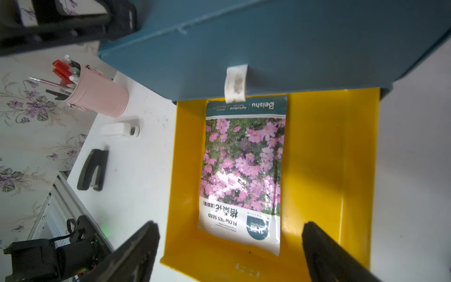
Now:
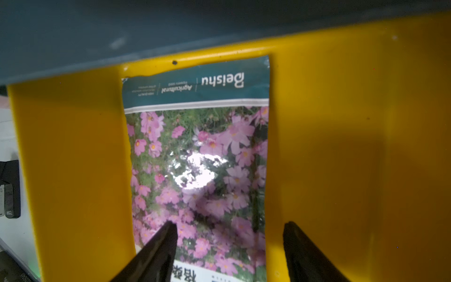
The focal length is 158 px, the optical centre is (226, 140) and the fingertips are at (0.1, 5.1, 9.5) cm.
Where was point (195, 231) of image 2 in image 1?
[240, 185]
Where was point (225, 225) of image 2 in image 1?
[258, 180]
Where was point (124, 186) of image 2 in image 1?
[198, 160]
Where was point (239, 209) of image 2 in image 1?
[266, 170]
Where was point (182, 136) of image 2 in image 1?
[239, 131]
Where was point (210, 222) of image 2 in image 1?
[249, 179]
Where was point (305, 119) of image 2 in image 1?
[304, 127]
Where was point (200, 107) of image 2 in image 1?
[250, 117]
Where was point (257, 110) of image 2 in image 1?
[279, 120]
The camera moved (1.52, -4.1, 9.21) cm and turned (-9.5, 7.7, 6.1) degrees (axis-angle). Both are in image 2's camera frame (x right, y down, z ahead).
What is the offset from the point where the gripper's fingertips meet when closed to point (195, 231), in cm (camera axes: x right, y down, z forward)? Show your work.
Match in image 1: (240, 185)
Lens distortion: small
Corrected for the turn = (240, 185) rotated by (9.5, -7.7, -6.1) degrees = (222, 157)
Shift in y = 157 - 231 = -74 px
Pixels from centre = 157 - 140 = 17 px
Depth = (focal length × move down - pixels from centre × move ahead) / shift = (158 × (-4.1) - 17 × 9.21) / (-74) = (-647.8 - 156.57) / (-74) = -804.37 / (-74) = 10.9 cm
Right of the camera ≈ -2.1 cm
Down from the camera ≈ 5.9 cm
From the fingertips = (right, down, depth) - fingertips = (-2.1, 5.9, 10.9) - (0.1, 5.1, 9.5) = (-2.2, 0.8, 1.4) cm
Between the fingers? maybe
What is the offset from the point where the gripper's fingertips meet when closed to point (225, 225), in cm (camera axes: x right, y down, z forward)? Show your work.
Match in image 1: (258, 180)
Lens distortion: small
Corrected for the turn = (258, 180) rotated by (9.5, -7.7, -6.1) degrees = (238, 150)
Shift in y = 150 - 225 = -75 px
Pixels from centre = 150 - 140 = 10 px
Depth = (focal length × move down - pixels from centre × move ahead) / shift = (158 × (-4.1) - 10 × 9.21) / (-75) = (-647.8 - 92.1) / (-75) = -739.9 / (-75) = 9.9 cm
Right of the camera ≈ 0.0 cm
Down from the camera ≈ 4.9 cm
From the fingertips = (right, down, depth) - fingertips = (0.0, 4.9, 9.9) - (0.1, 5.1, 9.5) = (-0.1, -0.2, 0.4) cm
Between the fingers? yes
